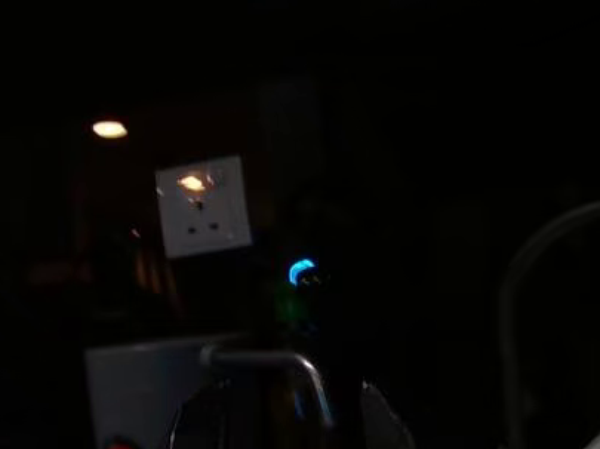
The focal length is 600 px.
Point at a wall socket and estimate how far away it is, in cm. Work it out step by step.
Location: (205, 206)
Edge pixels: (196, 164), (209, 252)
Apparent size = sqrt((209 - 196)^2 + (252 - 164)^2) = 89 px
Physical size: about 8.1 cm
Distance from the camera = focal length * physical size / apparent size = 600 * 8.1 / 89 = 54.6 cm
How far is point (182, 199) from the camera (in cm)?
54.4
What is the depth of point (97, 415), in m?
0.421
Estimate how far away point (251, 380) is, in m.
0.420
